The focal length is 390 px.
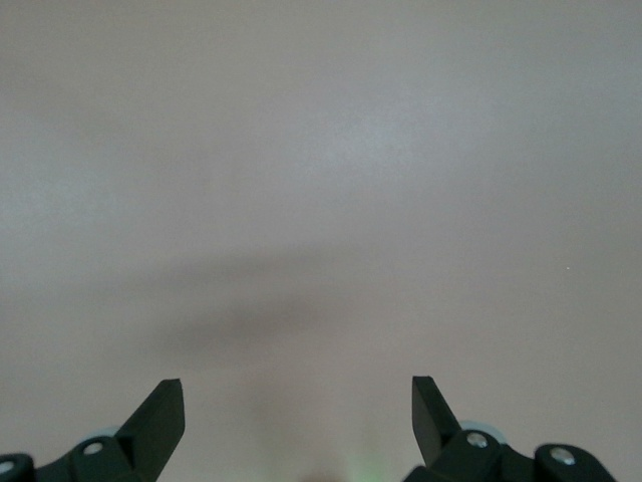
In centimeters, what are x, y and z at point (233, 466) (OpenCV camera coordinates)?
(-16.5, 40.8, 70.3)

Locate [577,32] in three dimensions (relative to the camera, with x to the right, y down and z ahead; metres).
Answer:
(0.391, -0.323, 0.592)

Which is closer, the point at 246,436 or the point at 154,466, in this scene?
the point at 154,466

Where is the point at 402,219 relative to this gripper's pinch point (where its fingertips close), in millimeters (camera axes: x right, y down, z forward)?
(140, -98, 472)

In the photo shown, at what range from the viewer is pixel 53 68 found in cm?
60.7

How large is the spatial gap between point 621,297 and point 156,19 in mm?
881

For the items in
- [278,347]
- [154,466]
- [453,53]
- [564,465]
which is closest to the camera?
[564,465]

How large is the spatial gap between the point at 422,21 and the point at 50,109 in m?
0.60

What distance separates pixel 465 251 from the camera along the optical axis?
0.64 meters

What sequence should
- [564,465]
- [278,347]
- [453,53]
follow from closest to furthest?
[564,465] < [453,53] < [278,347]

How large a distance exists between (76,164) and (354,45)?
48.5 cm

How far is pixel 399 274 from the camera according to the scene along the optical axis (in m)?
0.65

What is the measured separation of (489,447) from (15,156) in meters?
0.78

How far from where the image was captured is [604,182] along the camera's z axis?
0.62m

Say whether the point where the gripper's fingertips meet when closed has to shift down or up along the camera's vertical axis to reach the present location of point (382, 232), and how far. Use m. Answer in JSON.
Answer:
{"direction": "up", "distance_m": 0.076}

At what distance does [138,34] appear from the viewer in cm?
59.8

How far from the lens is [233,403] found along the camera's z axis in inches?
26.98

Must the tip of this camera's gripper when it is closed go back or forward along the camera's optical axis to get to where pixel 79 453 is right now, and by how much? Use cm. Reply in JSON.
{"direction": "back", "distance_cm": 6.1}

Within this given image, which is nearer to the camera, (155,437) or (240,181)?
(155,437)

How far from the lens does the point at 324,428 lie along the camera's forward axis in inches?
27.20

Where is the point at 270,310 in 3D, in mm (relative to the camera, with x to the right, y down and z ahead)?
(-90, 116, 661)

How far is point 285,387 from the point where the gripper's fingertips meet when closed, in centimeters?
55.4

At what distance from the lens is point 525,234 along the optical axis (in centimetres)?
63.8

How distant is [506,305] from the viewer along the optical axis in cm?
65.6

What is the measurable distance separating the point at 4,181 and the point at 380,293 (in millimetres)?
649

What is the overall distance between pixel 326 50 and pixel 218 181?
266 millimetres

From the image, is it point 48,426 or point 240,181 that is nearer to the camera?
point 240,181
